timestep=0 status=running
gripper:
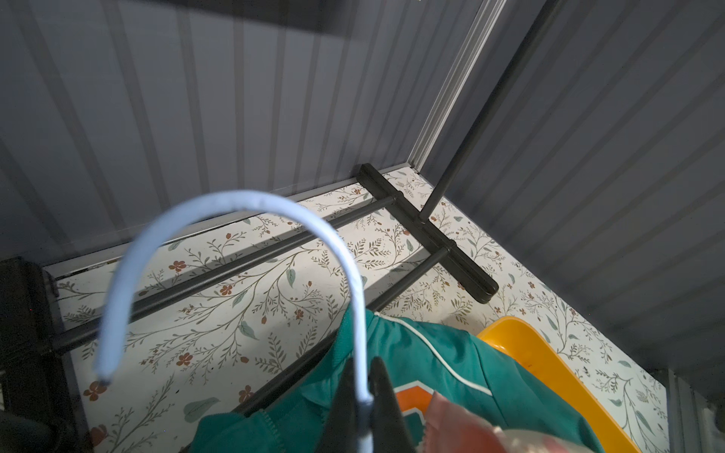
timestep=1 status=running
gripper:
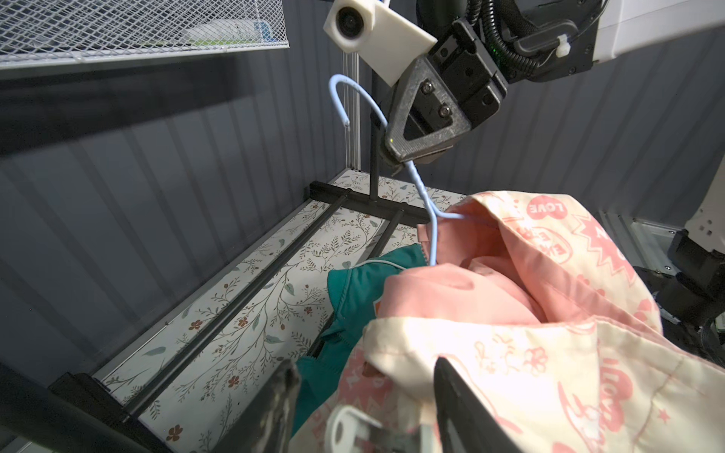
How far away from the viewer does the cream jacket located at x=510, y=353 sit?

~13.0 cm

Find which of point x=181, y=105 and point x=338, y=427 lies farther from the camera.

point x=181, y=105

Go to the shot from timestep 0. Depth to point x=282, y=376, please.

~28.3 cm

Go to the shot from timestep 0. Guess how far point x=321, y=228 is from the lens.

~6.1 cm

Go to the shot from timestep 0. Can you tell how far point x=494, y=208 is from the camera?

~68.6 cm

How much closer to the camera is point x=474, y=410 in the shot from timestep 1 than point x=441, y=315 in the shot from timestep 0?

38.2 cm

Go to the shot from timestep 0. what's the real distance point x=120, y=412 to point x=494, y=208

~76.8 cm

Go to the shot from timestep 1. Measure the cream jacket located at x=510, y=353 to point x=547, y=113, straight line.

~68.5 cm

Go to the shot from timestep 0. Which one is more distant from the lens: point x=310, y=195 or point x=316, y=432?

point x=310, y=195

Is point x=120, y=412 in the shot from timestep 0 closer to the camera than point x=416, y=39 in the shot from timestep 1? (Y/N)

N

